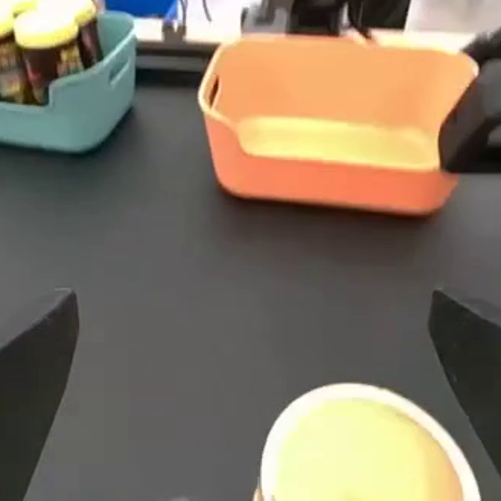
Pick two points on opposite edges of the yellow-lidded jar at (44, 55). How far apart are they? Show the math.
Real size ≈ 4.5 cm
Edge pixels: (25, 61), (77, 46)
Apparent size = √((77 - 25)² + (61 - 46)²) = 54 px
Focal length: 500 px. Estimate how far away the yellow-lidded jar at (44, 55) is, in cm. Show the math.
Depth = focal length · real size / apparent size = 500 · 4.5 / 54 = 41.7 cm
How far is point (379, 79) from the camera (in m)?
0.431
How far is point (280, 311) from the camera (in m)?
0.319
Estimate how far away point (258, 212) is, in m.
0.388
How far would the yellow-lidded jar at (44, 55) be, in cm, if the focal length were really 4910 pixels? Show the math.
Depth = focal length · real size / apparent size = 4910 · 4.5 / 54 = 409.2 cm
